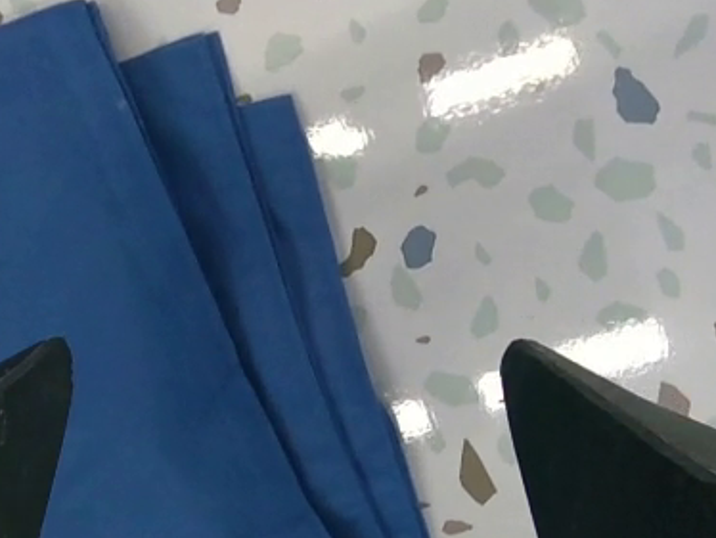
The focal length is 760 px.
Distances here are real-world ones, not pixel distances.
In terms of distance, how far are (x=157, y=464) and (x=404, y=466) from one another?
92mm

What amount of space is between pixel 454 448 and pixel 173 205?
0.140m

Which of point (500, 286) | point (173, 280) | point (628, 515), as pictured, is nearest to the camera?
point (628, 515)

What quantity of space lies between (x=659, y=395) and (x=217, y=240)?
171 mm

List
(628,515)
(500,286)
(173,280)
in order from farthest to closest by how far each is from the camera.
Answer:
(500,286) → (173,280) → (628,515)

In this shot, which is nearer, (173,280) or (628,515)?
(628,515)

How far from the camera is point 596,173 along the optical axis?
0.272 metres

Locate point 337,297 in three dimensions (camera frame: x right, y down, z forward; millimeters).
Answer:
(-8, 11, 277)

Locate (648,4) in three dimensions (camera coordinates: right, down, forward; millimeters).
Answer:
(97, -89, 261)

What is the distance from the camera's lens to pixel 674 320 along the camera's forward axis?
280 millimetres

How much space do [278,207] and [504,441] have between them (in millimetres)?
123

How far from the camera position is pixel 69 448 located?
0.270m

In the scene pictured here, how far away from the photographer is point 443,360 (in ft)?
0.938

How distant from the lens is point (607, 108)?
0.879 feet

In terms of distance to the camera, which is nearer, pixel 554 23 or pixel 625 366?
pixel 554 23

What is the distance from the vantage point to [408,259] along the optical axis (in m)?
0.280

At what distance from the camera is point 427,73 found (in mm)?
267

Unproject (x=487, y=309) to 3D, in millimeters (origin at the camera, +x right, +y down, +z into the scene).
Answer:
(47, 15, 282)

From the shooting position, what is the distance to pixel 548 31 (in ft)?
0.865

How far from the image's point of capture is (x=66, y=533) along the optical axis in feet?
0.908

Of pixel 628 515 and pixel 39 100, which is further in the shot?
pixel 39 100

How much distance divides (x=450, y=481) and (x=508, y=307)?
2.83 inches

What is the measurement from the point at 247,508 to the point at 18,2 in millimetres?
204
